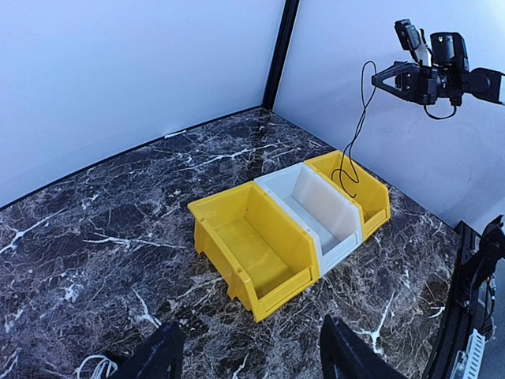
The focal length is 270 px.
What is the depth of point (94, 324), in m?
0.286
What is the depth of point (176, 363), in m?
0.067
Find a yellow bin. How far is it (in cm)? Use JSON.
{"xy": [258, 249], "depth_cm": 43.0}
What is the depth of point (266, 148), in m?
0.663
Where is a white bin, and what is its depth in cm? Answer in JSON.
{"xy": [312, 203], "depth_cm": 49.7}
